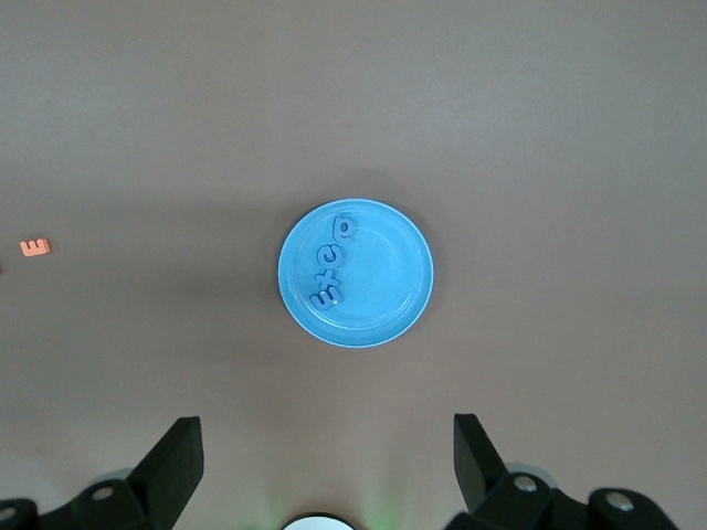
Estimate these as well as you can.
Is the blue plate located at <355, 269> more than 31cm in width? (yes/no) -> no
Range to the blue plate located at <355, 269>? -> 56.3cm from the camera.
